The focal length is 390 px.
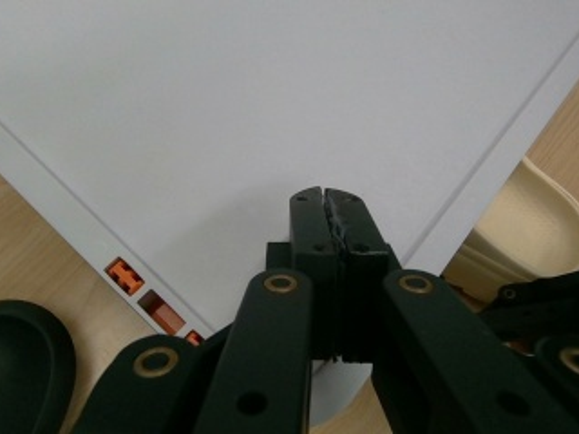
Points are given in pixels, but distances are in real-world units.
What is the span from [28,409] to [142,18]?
0.21 meters

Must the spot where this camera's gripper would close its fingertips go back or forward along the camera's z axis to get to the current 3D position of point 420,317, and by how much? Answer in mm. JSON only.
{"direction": "back", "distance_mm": 50}

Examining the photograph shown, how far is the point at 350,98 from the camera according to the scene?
131 millimetres

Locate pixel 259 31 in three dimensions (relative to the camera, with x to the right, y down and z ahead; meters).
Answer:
(-0.010, -0.065, 0.136)

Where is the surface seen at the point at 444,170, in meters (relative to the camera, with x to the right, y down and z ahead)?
(0.049, -0.015, 0.125)

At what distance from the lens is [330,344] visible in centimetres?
7.9

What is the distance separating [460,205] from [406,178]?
0.02 metres

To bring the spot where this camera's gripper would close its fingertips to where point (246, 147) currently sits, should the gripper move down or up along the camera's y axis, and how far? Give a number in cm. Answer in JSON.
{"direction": "up", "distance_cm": 2.3}

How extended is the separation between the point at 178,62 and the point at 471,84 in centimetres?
10.2

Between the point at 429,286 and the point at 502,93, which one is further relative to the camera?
the point at 502,93

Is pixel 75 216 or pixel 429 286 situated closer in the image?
pixel 429 286

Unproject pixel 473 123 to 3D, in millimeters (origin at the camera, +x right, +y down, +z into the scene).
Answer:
(62, -32, 134)

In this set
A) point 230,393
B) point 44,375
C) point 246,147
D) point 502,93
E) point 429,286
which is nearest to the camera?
point 230,393

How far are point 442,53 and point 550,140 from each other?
0.930 ft

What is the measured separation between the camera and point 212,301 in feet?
0.33

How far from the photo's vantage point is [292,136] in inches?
4.82

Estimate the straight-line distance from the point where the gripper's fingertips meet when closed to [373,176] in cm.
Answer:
2.5

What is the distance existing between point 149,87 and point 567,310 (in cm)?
20.3

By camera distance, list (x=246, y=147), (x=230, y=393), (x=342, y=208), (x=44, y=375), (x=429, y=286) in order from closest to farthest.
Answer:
(x=230, y=393) → (x=429, y=286) → (x=342, y=208) → (x=246, y=147) → (x=44, y=375)

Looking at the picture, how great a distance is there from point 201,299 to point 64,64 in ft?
0.28

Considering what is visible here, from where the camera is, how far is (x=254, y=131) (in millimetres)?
121

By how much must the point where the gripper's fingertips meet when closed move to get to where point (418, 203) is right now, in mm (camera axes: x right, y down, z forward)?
(31, -6, 8)

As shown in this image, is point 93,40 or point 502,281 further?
point 502,281

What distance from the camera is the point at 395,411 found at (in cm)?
7.0

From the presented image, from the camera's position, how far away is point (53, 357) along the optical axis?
21.7 cm

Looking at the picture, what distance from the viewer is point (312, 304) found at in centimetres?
6.6

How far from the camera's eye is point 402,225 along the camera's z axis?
0.382 feet
